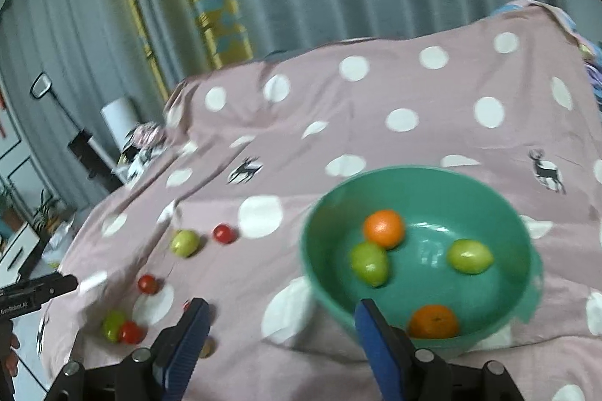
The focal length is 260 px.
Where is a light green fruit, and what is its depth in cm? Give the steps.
Pixel: (185, 243)
Edge pixels: (179, 255), (191, 230)
Apparent size = √((191 − 179)² + (255 − 230)²) = 28 px
True size ≈ 3.9 cm
Depth = focal length × true size / apparent size = 260 × 3.9 / 28 = 36.2 cm
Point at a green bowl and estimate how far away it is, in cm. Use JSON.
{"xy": [444, 206], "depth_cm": 25.3}
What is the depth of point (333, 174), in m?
0.424
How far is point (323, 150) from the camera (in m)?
0.487
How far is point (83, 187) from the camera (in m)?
1.677
